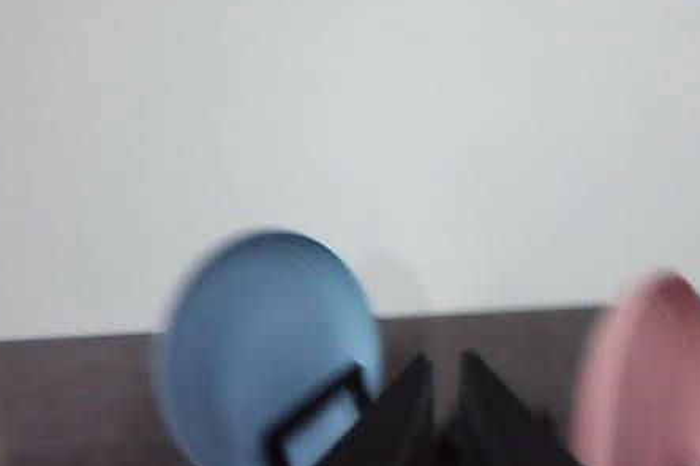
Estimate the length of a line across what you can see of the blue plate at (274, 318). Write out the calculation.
Physical size ~ 19.3 cm
Edges: (177, 441), (348, 270)
Size in pixels = sqrt((348 - 177)**2 + (441 - 270)**2) = 242 px
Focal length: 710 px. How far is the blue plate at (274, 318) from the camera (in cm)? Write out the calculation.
Depth = focal length * physical size / size in pixels = 710 * 19.3 / 242 = 56.6 cm
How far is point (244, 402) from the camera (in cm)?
53.6
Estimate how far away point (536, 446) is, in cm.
8.0
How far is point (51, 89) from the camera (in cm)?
76.7
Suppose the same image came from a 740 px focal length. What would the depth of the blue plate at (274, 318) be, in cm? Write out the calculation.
Depth = focal length * physical size / size in pixels = 740 * 19.3 / 242 = 59.0 cm
